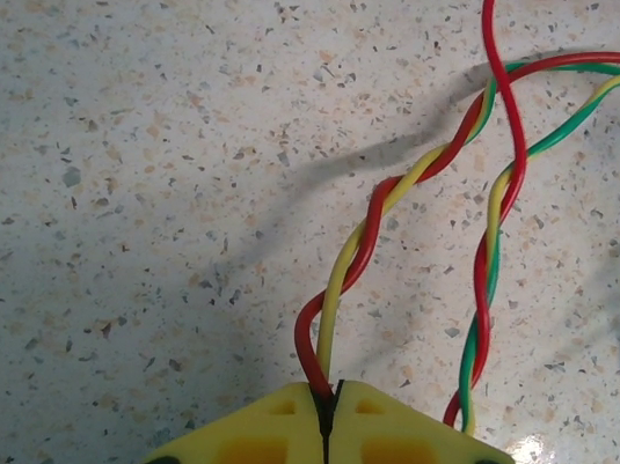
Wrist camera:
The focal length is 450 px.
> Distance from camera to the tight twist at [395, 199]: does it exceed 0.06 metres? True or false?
true
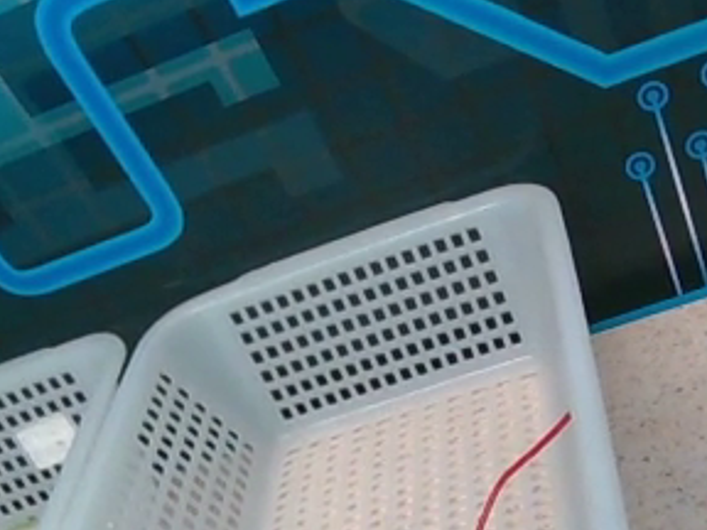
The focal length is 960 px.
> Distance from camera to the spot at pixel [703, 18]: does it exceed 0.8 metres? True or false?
false
